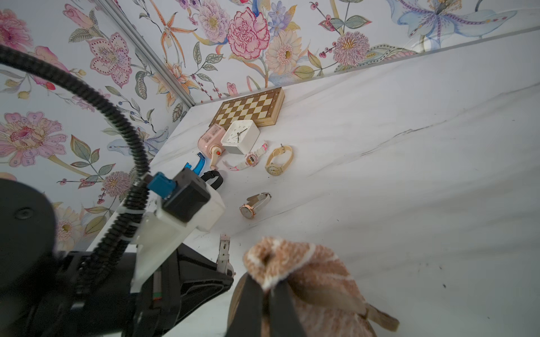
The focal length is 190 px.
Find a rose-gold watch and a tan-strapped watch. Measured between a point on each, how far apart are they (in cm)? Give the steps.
Rose-gold watch: at (257, 200), depth ≈ 39.5 cm
Tan-strapped watch: at (274, 169), depth ≈ 40.6 cm
Offset across the image ≈ 7.1 cm
Depth offset = 40.6 - 39.5 = 1.1 cm
Distance = sqrt(offset across the image^2 + depth offset^2) = sqrt(7.1^2 + 1.1^2) = 7.2 cm
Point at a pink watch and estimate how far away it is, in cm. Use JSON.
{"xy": [252, 157], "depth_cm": 45.8}
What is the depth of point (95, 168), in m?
0.669
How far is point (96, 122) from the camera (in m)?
0.670
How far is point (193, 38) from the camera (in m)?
0.676
